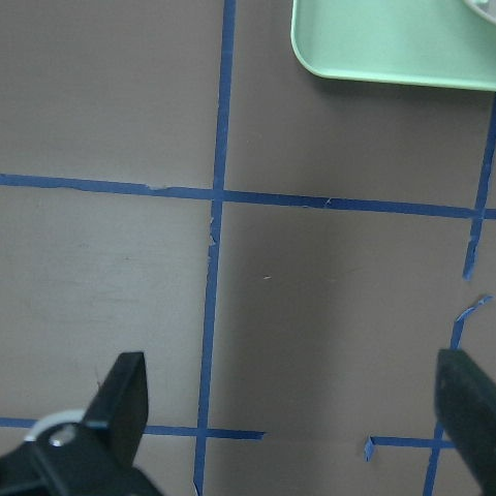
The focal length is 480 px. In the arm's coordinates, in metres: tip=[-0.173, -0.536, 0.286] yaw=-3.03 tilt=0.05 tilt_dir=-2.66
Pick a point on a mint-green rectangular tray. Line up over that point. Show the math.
Mint-green rectangular tray: at (408, 41)
Where the gripper would land: (259, 230)
Gap right in the image ~ 0.130 m
Gap up in the image ~ 0.161 m
Image right, in the arm's axes = (cos(yaw), sin(yaw)) = (cos(-3.03), sin(-3.03)) = (-0.994, -0.111)
Image up, in the arm's axes = (-sin(yaw), cos(yaw)) = (0.111, -0.994)
Move = gap right * image right + gap up * image up = 0.130 * (-0.994, -0.111) + 0.161 * (0.111, -0.994) = (-0.111, -0.174) m
Goal = tip + move = (-0.173, -0.536) + (-0.111, -0.174) = (-0.284, -0.710) m
Length of the move = sqrt((-0.111)**2 + (-0.174)**2) = 0.206 m
Already lined up (within 0.02 m)? 0.206 >= 0.02, so no
